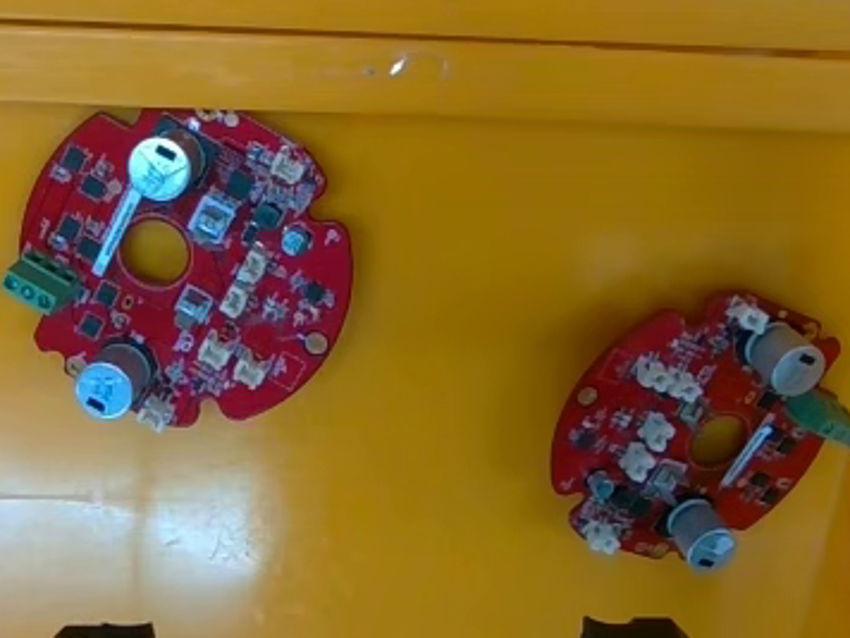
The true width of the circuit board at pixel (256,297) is 9.1 centimeters.
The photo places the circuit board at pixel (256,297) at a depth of 25.4 centimeters.
